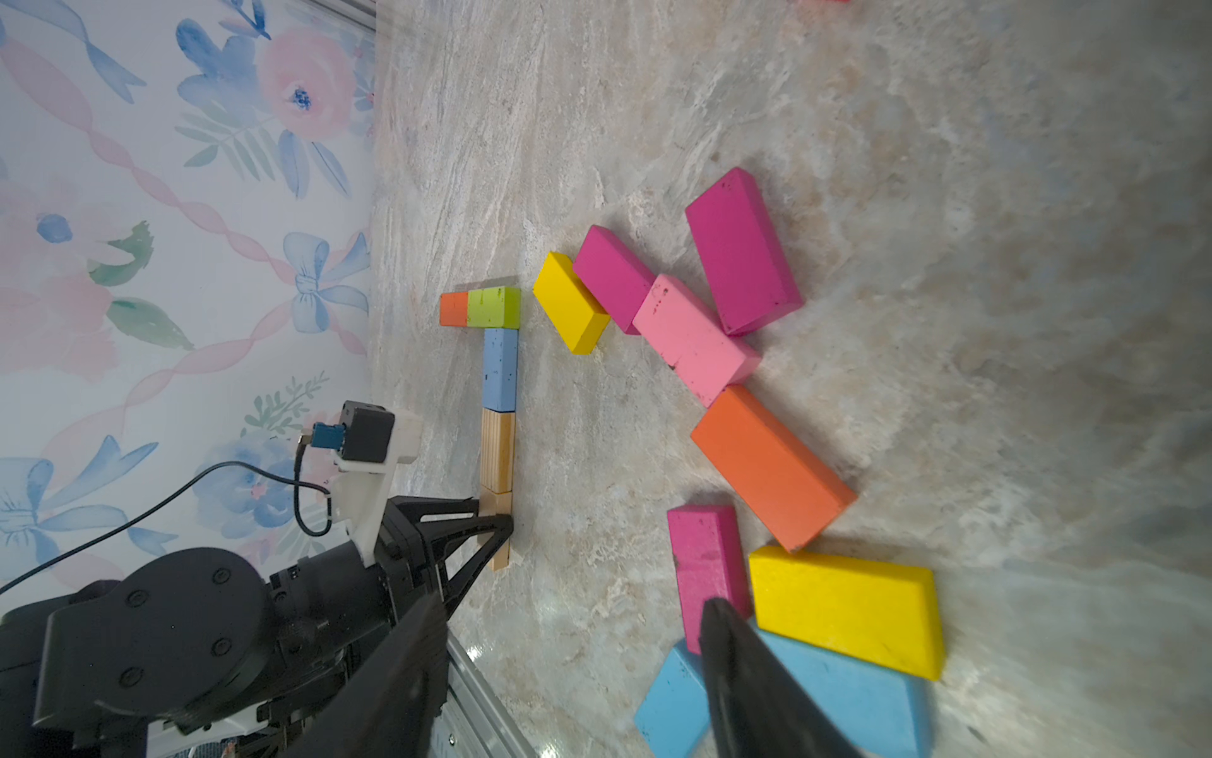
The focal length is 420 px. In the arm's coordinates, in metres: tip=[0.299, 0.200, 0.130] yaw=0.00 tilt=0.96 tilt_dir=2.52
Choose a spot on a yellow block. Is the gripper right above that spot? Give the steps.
Yellow block: at (846, 609)
Spot straight below the gripper: (787, 529)
Error right in the image ≈ 0.020 m
Error up in the image ≈ -0.022 m
Image right, in the arm's axes = (cos(yaw), sin(yaw)) = (cos(0.00), sin(0.00)) = (1.000, 0.000)
Image up, in the arm's axes = (-sin(yaw), cos(yaw)) = (0.000, 1.000)
Move = error right × image right + error up × image up = 0.020 × (1.000, 0.000) + (-0.022) × (0.000, 1.000) = (0.020, -0.022) m
Goal = tip + move = (0.299, 0.200) + (0.020, -0.022) = (0.319, 0.178) m
Distance to move = √(0.020² + (-0.022)²) = 0.030 m
Lined up (within 0.02 m)? 0.030 ≥ 0.02, so no
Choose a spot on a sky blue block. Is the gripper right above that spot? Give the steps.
Sky blue block: at (853, 702)
Spot straight below the gripper: (787, 529)
Error right in the image ≈ 0.021 m
Error up in the image ≈ -0.052 m
Image right, in the arm's axes = (cos(yaw), sin(yaw)) = (cos(0.00), sin(0.00)) = (1.000, 0.000)
Image up, in the arm's axes = (-sin(yaw), cos(yaw)) = (0.000, 1.000)
Move = error right × image right + error up × image up = 0.021 × (1.000, 0.000) + (-0.052) × (0.000, 1.000) = (0.021, -0.052) m
Goal = tip + move = (0.299, 0.200) + (0.021, -0.052) = (0.320, 0.148) m
Distance to move = √(0.021² + (-0.052)²) = 0.056 m
Lined up (within 0.02 m)? 0.056 ≥ 0.02, so no
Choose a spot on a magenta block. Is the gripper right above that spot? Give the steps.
Magenta block: at (706, 566)
Spot straight below the gripper: (787, 529)
Error right in the image ≈ -0.036 m
Error up in the image ≈ -0.024 m
Image right, in the arm's axes = (cos(yaw), sin(yaw)) = (cos(0.00), sin(0.00)) = (1.000, 0.000)
Image up, in the arm's axes = (-sin(yaw), cos(yaw)) = (0.000, 1.000)
Move = error right × image right + error up × image up = -0.036 × (1.000, 0.000) + (-0.024) × (0.000, 1.000) = (-0.036, -0.024) m
Goal = tip + move = (0.299, 0.200) + (-0.036, -0.024) = (0.263, 0.176) m
Distance to move = √((-0.036)² + (-0.024)²) = 0.043 m
Lined up (within 0.02 m)? 0.043 ≥ 0.02, so no
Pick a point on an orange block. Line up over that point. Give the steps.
Orange block: at (455, 308)
Spot straight below the gripper: (787, 529)
Error right in the image ≈ -0.296 m
Error up in the image ≈ 0.119 m
Image right, in the arm's axes = (cos(yaw), sin(yaw)) = (cos(0.00), sin(0.00)) = (1.000, 0.000)
Image up, in the arm's axes = (-sin(yaw), cos(yaw)) = (0.000, 1.000)
Move = error right × image right + error up × image up = -0.296 × (1.000, 0.000) + 0.119 × (0.000, 1.000) = (-0.296, 0.119) m
Goal = tip + move = (0.299, 0.200) + (-0.296, 0.119) = (0.003, 0.319) m
Distance to move = √((-0.296)² + 0.119²) = 0.319 m
Lined up before the move (within 0.02 m)? 0.319 ≥ 0.02, so no
